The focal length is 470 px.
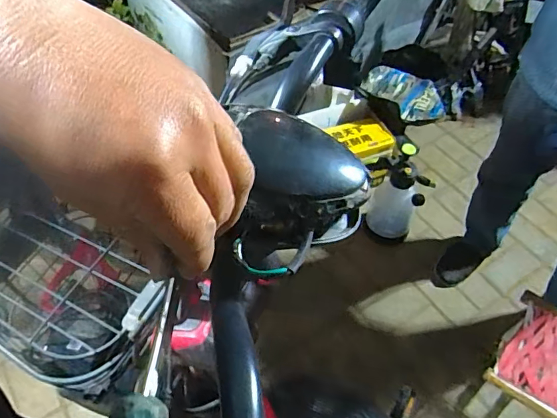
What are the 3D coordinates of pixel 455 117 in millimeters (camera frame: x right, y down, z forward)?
(681, -351, 1804)

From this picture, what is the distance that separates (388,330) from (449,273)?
0.858 ft

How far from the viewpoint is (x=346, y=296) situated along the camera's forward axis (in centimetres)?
132.8

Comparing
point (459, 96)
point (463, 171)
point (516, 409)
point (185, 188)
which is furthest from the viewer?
point (459, 96)

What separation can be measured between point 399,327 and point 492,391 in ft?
0.88

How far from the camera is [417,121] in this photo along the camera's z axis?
1.54m

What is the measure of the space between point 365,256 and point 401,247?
0.12 m

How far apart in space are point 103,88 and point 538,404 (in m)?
1.02

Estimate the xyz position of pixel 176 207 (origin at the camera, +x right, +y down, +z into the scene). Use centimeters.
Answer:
(-3.7, -0.1, 16.9)

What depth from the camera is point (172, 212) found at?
17.0 centimetres

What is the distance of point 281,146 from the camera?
0.28 m

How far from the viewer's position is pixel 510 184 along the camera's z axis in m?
1.10

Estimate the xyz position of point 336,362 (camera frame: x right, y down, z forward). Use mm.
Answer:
(154, 411, 1246)

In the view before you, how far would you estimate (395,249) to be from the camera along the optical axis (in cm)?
142.5

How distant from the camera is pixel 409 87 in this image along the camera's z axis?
165.9cm

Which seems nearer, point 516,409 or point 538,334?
point 538,334

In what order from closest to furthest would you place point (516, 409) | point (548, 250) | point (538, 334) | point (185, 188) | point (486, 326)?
point (185, 188), point (538, 334), point (516, 409), point (486, 326), point (548, 250)

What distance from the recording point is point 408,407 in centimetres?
94.1

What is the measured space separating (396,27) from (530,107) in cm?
86.6

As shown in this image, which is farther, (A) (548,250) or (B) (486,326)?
(A) (548,250)

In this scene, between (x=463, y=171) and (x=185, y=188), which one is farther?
(x=463, y=171)

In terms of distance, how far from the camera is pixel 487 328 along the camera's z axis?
4.174ft

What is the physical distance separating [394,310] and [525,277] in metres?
0.40
